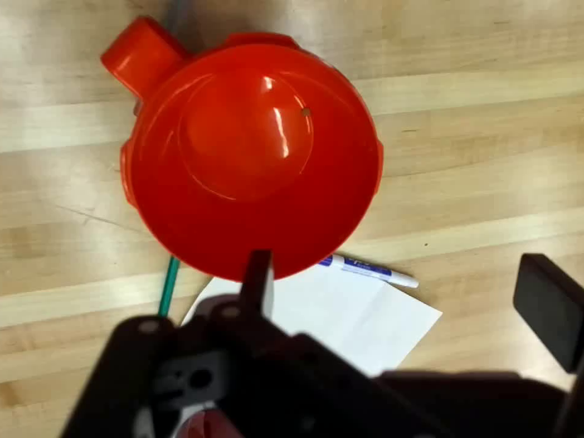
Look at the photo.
the surface at (245, 62) camera depth (centimetres): 27.1
the surface at (103, 341) ↔ the surface at (245, 62) distance (centimetres): 24.9
the surface at (493, 271) depth (centimetres): 41.8
depth at the surface at (0, 360) (centimetres): 35.7
the surface at (103, 341) depth (from camera) (centimetres): 36.8
viewer distance to the surface at (351, 280) (centimetres): 38.7
depth at the surface at (161, 250) (centimetres): 34.2
estimated depth of the surface at (358, 212) (centimetres): 27.2
